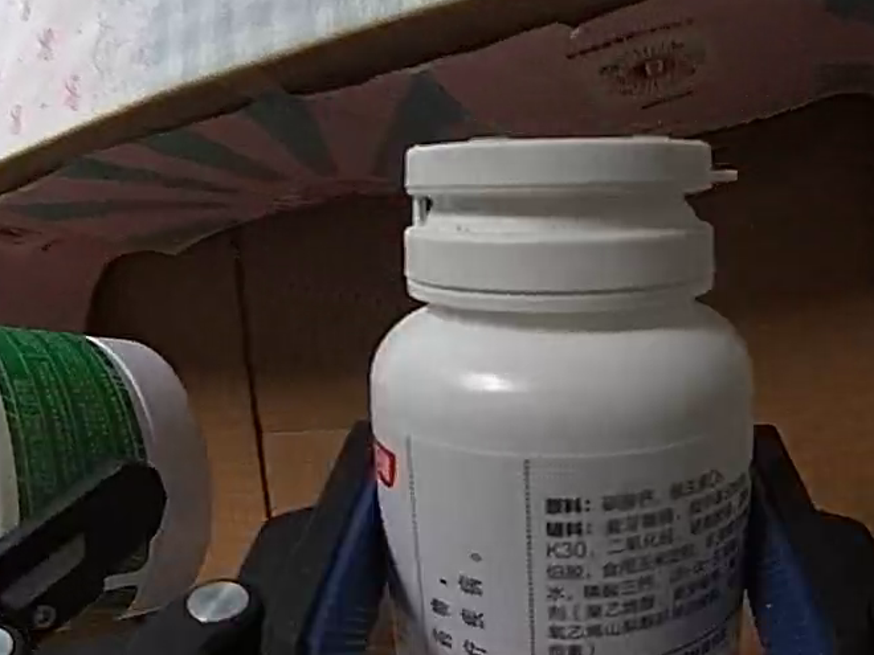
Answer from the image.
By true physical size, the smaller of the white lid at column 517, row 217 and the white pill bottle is the white lid.
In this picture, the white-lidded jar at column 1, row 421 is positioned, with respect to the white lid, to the left.
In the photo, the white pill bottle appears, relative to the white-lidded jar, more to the right.
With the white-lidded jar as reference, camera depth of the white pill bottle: closer.
